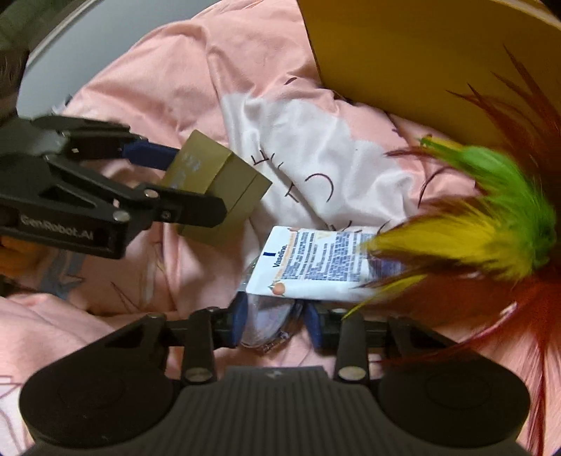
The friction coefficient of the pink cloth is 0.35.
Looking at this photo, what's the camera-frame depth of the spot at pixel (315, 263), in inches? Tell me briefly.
Maybe 4.7 inches.
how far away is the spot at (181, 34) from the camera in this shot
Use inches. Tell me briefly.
That's 8.0 inches.
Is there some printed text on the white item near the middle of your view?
Yes, the white item has printed text on it.
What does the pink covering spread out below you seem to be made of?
It seems to be made of soft fabric.
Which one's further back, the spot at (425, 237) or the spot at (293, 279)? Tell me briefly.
The more distant is the spot at (293, 279).
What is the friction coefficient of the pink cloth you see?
The pink cloth's friction coefficient is 0.35.
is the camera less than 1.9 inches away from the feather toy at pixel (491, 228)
no
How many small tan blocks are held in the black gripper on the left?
There is one small tan block held in it.
